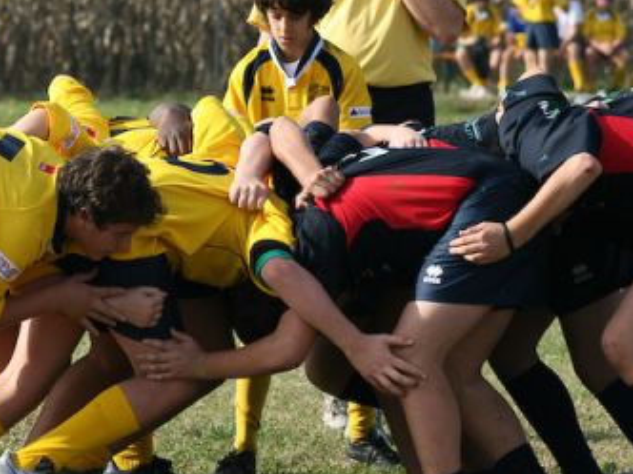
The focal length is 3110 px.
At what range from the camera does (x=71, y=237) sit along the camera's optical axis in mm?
9113

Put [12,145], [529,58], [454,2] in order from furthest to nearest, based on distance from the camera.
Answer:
[529,58] → [454,2] → [12,145]

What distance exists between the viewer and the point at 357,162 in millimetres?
9557

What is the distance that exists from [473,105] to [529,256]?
31.3 meters

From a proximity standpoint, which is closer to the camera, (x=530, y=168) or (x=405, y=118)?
(x=530, y=168)

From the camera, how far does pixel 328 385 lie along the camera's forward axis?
10195 mm

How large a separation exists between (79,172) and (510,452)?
1.68 metres

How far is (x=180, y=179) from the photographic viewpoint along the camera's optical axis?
9630 mm

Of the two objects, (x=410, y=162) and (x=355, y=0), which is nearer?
(x=410, y=162)

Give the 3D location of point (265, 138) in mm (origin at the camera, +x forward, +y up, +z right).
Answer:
(9916, 316, -161)

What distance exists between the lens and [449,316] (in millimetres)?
9197

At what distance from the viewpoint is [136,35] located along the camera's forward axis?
143 feet

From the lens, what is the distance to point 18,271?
8.79 meters

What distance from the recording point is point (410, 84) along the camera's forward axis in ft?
39.2

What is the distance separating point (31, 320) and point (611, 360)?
1.81 m

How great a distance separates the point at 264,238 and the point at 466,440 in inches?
40.2

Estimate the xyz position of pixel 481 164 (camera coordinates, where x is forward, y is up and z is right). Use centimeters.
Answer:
(941, 22, 50)

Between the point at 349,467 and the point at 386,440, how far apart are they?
0.50 m

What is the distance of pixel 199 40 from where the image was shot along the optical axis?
43603mm

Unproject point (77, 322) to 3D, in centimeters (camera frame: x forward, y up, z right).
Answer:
(965, -27, -74)

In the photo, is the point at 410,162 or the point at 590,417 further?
the point at 590,417

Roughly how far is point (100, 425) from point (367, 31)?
2.92 meters

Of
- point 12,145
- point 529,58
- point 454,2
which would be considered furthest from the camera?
point 529,58
